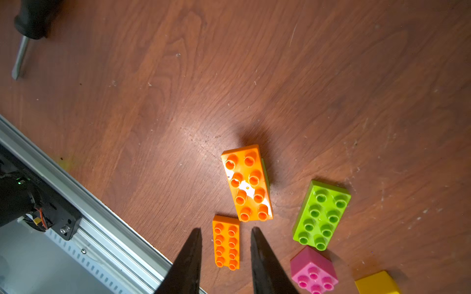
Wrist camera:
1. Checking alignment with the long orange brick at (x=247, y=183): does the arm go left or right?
right
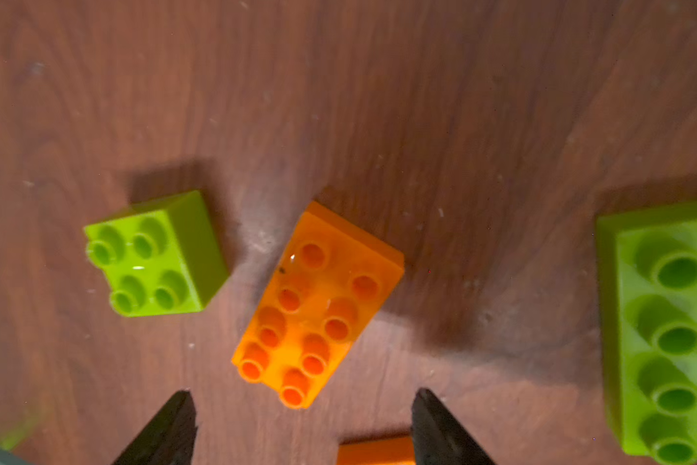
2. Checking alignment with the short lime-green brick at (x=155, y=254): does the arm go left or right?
left
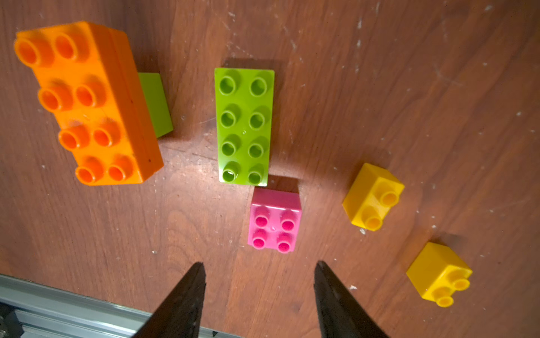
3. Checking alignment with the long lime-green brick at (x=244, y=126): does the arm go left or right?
left
